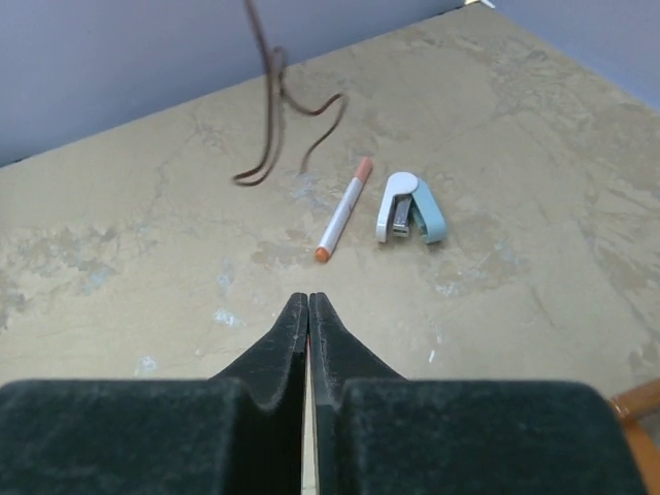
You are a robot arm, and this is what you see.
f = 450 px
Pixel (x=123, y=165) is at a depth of 19.4 inches.
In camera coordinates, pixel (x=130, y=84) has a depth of 22.0 inches.
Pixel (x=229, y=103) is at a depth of 21.4 inches.
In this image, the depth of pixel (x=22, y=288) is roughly 15.7 inches.
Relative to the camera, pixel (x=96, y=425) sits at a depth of 1.2 inches.
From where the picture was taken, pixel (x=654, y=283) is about 13.1 inches away.
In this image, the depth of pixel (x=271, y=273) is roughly 14.9 inches.
